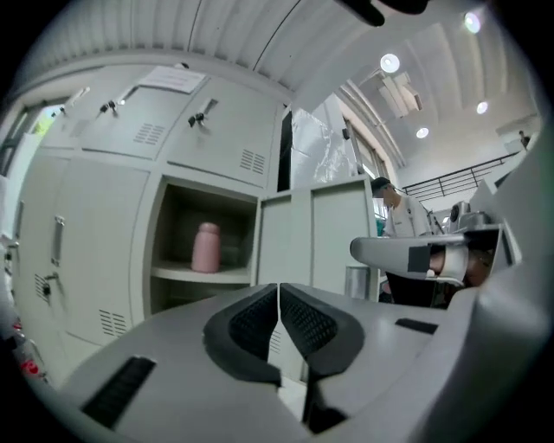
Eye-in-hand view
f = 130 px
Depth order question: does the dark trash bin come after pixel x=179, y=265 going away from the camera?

The camera can't see the dark trash bin from here.

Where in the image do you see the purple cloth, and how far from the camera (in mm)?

I don't see a purple cloth.

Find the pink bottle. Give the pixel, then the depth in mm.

x=206, y=247, 327 millimetres

